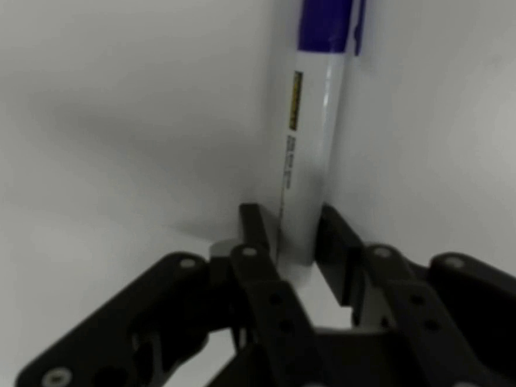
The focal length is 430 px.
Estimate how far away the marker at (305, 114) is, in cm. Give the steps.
Real size ≈ 1.6 cm
Edge pixels: (289, 112), (335, 118)
Size in the image = √((335 - 289)² + (118 - 112)²) = 46 px
Distance = focal length · real size / size in the image = 430 · 1.6 / 46 = 15.0 cm
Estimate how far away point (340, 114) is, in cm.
15.6
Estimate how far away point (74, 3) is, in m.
0.142
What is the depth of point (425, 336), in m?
0.085
